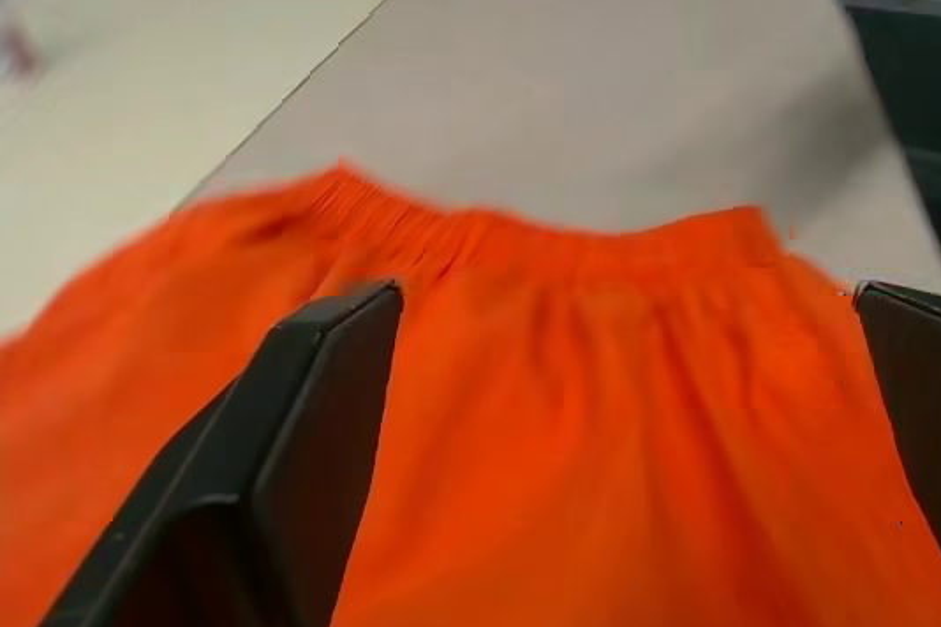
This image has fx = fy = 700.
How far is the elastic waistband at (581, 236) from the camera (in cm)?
31.4
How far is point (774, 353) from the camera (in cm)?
24.1
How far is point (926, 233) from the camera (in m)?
0.316
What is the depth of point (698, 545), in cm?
19.3
